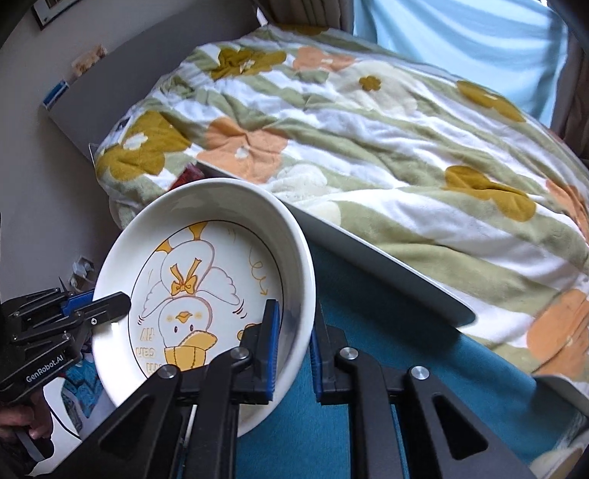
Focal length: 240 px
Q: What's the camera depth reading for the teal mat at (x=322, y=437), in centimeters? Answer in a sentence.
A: The camera sees the teal mat at (x=322, y=437) at a depth of 11.4 centimetres.
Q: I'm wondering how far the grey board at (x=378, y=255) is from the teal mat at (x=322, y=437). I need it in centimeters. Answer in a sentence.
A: The distance from the teal mat at (x=322, y=437) to the grey board at (x=378, y=255) is 12.9 centimetres.
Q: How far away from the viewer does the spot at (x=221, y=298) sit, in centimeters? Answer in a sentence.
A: In camera coordinates, the spot at (x=221, y=298) has a depth of 13.4 centimetres.
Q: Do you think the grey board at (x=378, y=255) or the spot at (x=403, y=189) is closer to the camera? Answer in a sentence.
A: Of the grey board at (x=378, y=255) and the spot at (x=403, y=189), the shallower in depth is the grey board at (x=378, y=255).
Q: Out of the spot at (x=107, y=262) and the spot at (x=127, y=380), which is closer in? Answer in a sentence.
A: Measured from the camera, the closer of the spot at (x=107, y=262) and the spot at (x=127, y=380) is the spot at (x=127, y=380).
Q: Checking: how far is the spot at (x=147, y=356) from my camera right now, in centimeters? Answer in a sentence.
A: The distance from the camera to the spot at (x=147, y=356) is 12.2 centimetres.
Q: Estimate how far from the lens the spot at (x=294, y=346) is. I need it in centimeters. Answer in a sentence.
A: The z-distance from the camera to the spot at (x=294, y=346) is 9.2 centimetres.
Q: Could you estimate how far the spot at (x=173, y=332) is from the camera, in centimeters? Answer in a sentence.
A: The spot at (x=173, y=332) has a depth from the camera of 13.0 centimetres.
